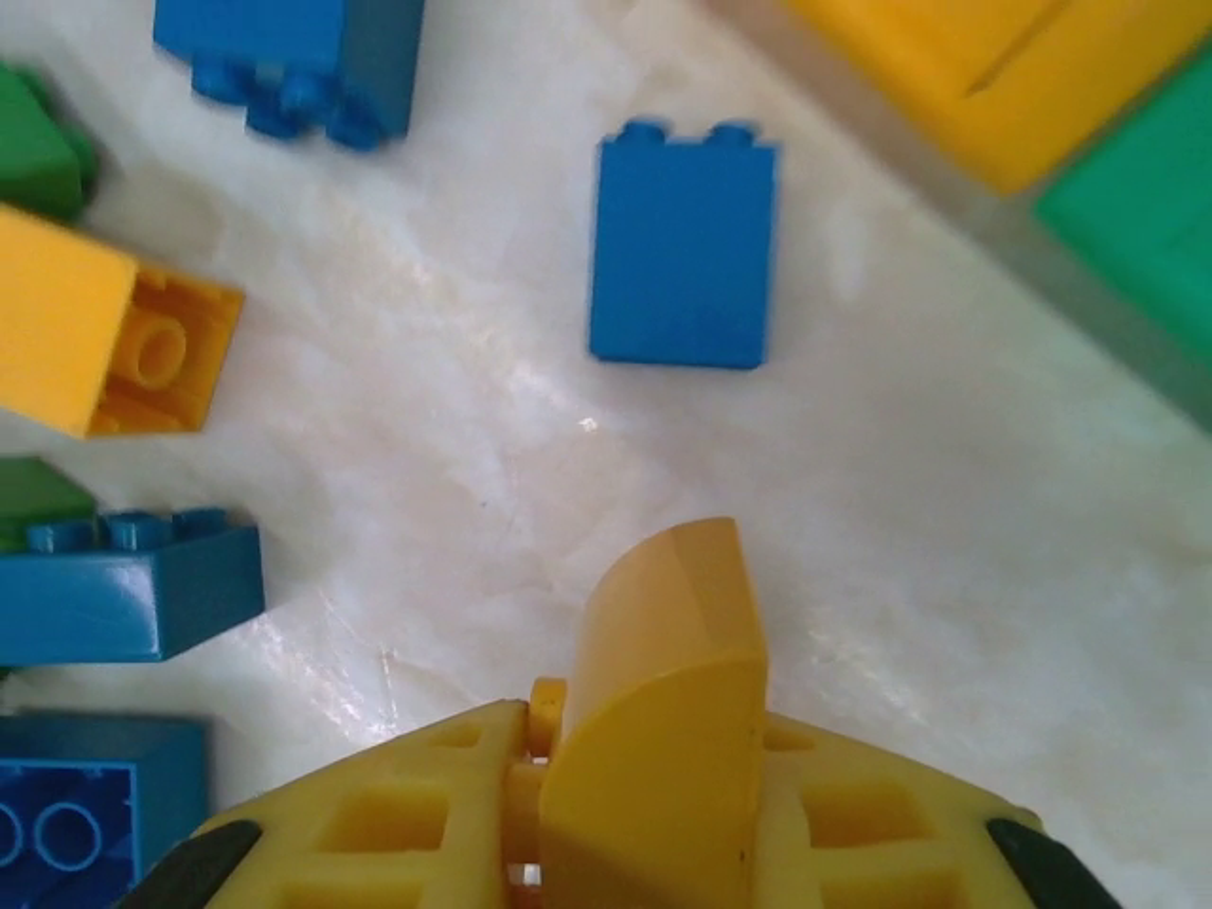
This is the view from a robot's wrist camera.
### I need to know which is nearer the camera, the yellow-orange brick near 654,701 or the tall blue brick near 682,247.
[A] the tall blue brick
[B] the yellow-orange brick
[B]

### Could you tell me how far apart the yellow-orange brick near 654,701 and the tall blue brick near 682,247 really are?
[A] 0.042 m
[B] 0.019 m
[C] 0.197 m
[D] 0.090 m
[D]

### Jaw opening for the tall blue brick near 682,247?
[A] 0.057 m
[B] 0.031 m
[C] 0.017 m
[B]

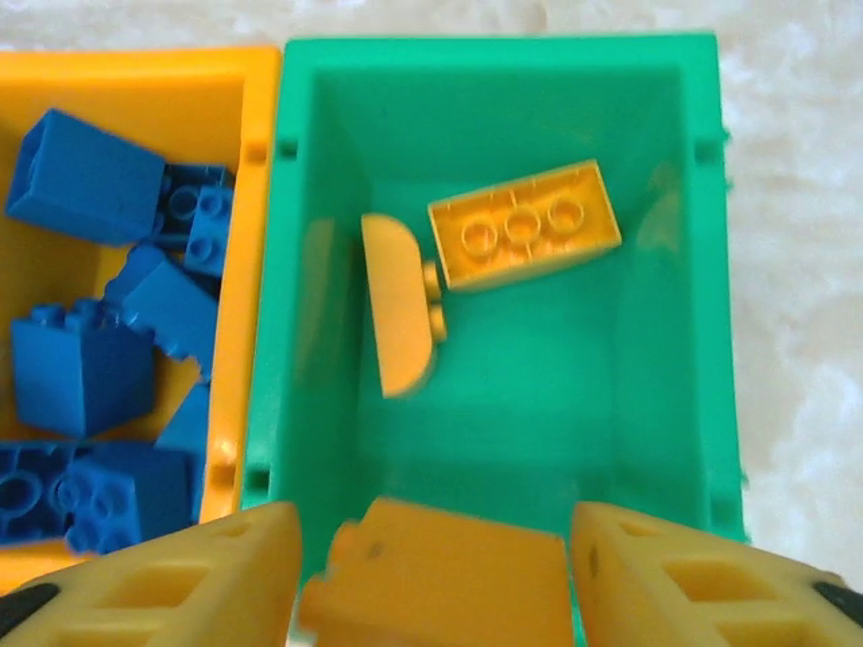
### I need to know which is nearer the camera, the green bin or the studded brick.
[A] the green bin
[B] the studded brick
[A]

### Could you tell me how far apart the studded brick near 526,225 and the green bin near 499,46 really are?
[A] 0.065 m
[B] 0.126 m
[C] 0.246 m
[A]

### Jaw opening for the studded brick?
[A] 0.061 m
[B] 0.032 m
[B]

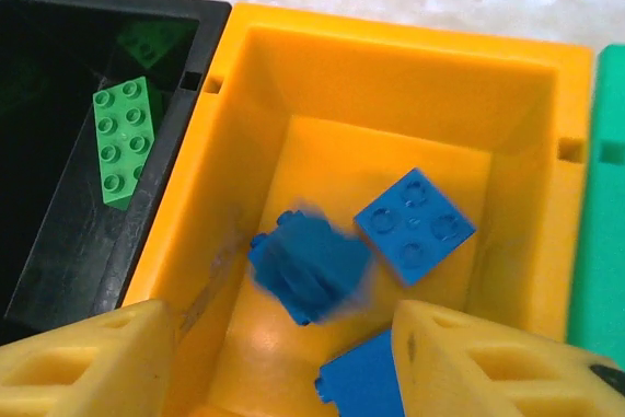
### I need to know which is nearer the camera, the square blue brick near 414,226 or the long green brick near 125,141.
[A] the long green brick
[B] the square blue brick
[B]

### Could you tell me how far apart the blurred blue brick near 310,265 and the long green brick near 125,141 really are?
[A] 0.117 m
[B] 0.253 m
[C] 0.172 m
[A]

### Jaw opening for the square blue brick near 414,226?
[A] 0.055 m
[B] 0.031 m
[B]

